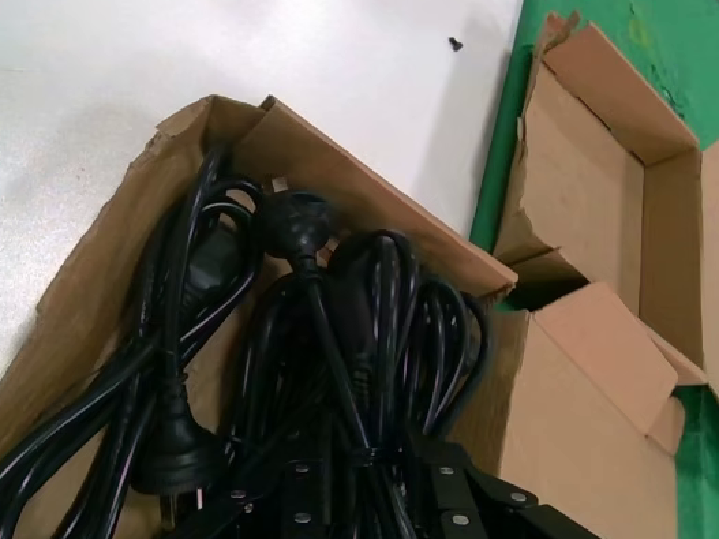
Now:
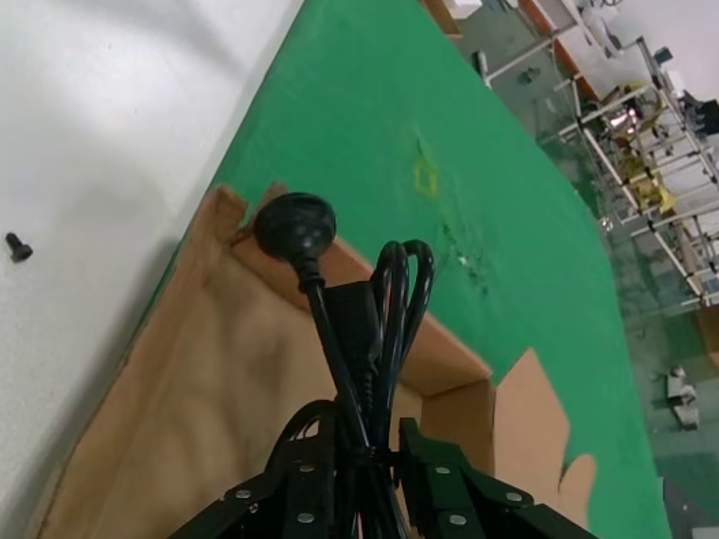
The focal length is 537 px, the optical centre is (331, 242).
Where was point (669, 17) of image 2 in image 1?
out of view
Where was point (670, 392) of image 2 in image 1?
out of view
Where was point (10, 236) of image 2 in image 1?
[451, 39]
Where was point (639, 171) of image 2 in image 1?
out of view
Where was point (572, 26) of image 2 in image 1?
out of view
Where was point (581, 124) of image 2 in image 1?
out of view
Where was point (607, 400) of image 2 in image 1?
out of view
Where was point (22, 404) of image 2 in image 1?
[471, 113]
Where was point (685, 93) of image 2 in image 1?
out of view
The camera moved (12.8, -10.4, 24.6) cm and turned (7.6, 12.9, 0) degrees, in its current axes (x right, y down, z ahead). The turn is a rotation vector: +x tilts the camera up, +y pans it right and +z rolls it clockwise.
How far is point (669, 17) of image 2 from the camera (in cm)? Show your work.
Match in image 1: out of view, so can't triangulate
Depth ≈ 401.4 cm
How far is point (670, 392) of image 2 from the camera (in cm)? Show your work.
Match in image 1: out of view, so can't triangulate
Depth ≈ 327.3 cm
